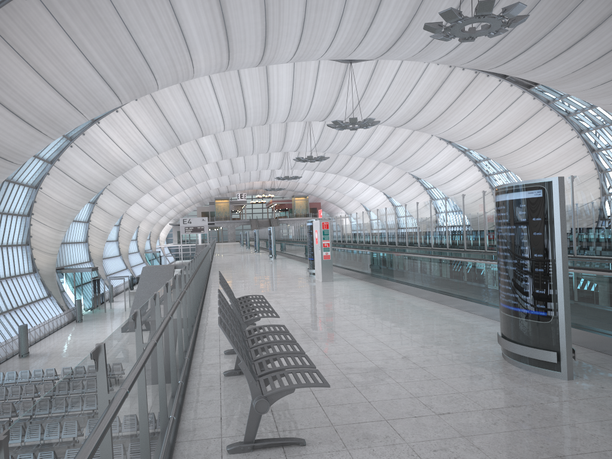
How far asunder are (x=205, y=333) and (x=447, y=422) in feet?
16.0

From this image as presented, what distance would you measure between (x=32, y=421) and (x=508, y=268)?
4991mm

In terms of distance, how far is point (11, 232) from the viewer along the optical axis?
38.0m

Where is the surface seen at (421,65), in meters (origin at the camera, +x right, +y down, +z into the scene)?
(8.97, -12.78, 41.30)

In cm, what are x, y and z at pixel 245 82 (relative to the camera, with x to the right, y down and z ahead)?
(-464, -1121, 4050)

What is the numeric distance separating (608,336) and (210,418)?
4.34m

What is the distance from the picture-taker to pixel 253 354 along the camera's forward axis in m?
4.60

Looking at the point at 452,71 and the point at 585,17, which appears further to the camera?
the point at 452,71

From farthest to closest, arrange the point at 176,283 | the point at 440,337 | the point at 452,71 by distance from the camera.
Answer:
1. the point at 452,71
2. the point at 440,337
3. the point at 176,283

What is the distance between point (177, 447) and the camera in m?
3.72

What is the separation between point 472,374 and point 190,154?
190ft

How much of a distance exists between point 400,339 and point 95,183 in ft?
136

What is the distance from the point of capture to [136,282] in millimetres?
48449

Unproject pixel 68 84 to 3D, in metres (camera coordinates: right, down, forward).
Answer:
(-10.94, -6.67, 24.40)

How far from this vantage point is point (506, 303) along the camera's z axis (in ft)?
18.2

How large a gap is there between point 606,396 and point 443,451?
1.84 metres

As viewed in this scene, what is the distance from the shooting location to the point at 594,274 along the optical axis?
606cm

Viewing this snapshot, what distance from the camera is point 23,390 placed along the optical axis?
20.9 m

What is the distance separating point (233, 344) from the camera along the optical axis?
135 inches

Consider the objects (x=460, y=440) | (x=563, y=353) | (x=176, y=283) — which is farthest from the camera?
(x=176, y=283)

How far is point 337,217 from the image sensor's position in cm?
2549

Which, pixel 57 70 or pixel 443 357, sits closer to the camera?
pixel 443 357

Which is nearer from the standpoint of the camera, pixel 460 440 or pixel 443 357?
pixel 460 440
